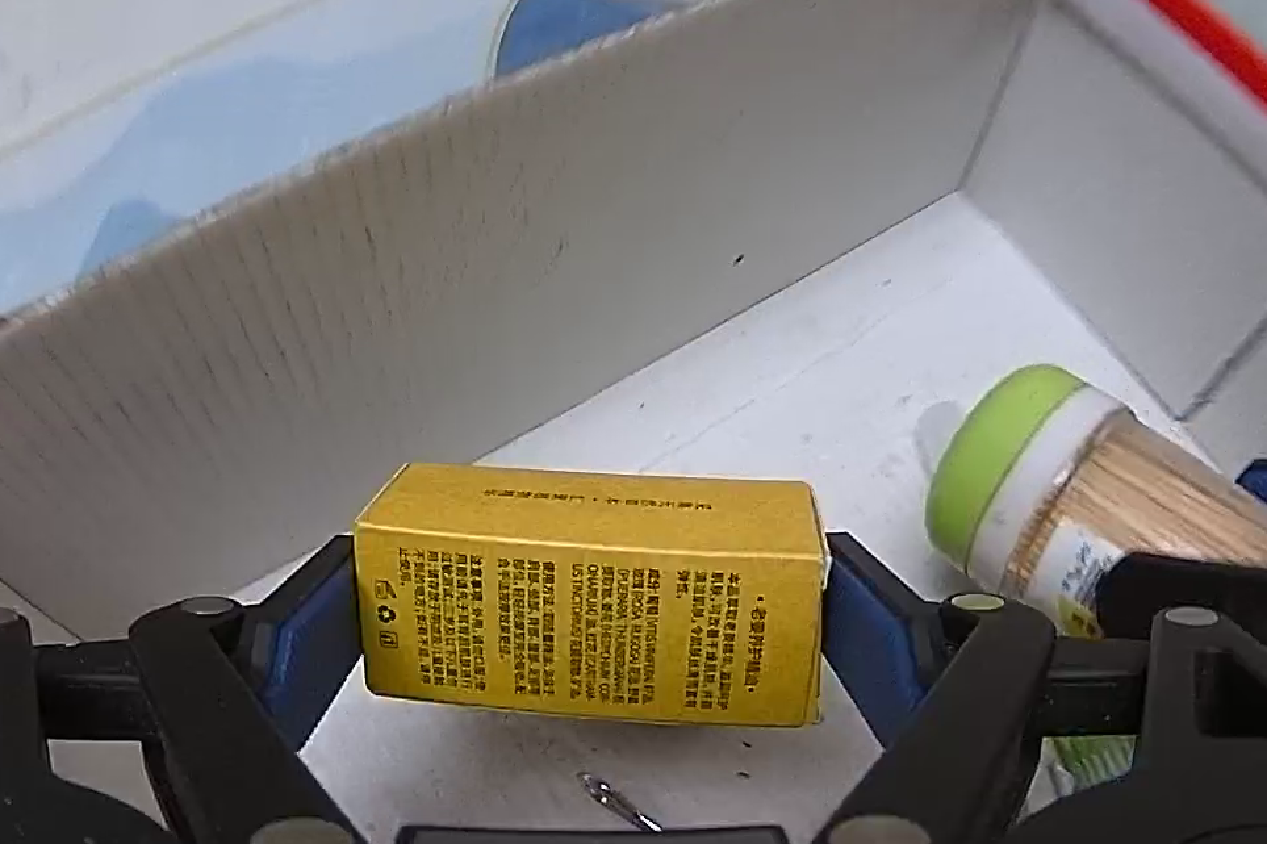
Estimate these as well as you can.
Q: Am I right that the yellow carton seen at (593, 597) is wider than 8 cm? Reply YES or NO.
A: NO
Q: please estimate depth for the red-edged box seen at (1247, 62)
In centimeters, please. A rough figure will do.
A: 18 cm or so.
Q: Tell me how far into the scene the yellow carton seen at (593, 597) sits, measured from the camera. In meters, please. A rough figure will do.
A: Maybe 0.13 m.
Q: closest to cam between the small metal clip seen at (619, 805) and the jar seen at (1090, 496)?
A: The jar, it seems.
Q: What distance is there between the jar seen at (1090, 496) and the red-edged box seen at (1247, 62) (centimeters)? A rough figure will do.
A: Roughly 11 cm in a straight line.
